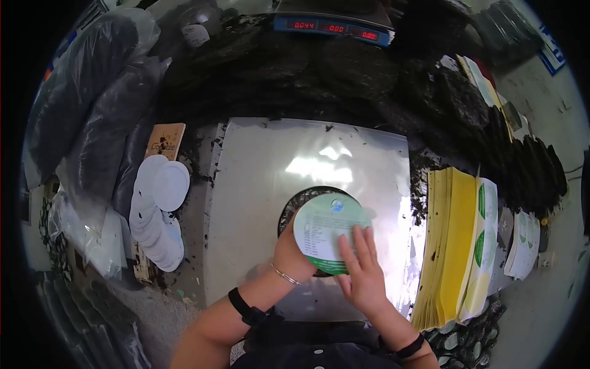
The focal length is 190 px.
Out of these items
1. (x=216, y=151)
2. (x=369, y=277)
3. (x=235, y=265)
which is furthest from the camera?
(x=216, y=151)

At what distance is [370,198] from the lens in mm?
446

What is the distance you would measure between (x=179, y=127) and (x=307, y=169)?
39.5cm

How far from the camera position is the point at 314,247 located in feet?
1.021

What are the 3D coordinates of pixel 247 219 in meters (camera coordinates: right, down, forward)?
(-0.140, 0.060, 0.413)

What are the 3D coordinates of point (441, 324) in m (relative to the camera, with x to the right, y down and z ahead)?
(0.377, 0.375, 0.341)

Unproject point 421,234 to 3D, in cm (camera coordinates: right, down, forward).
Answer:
(31.2, 11.3, 44.9)

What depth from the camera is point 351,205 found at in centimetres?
35.5

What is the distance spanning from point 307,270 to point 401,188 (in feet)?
1.032

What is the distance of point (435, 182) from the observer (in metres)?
0.469

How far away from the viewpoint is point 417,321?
40.0 centimetres

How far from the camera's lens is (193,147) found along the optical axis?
1.461 ft

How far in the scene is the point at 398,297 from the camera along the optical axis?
41.5 centimetres

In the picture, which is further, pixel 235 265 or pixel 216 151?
pixel 216 151

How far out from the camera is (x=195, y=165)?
1.437 feet

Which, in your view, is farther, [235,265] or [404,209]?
[404,209]

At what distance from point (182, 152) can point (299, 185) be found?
0.353m

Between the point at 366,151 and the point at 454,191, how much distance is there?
30.3 centimetres

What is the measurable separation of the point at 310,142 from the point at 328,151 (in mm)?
48

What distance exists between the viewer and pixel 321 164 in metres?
0.443

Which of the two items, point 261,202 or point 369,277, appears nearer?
point 369,277

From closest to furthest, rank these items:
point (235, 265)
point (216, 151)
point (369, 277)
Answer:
1. point (369, 277)
2. point (235, 265)
3. point (216, 151)

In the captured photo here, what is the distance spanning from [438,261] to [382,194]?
26.9 centimetres
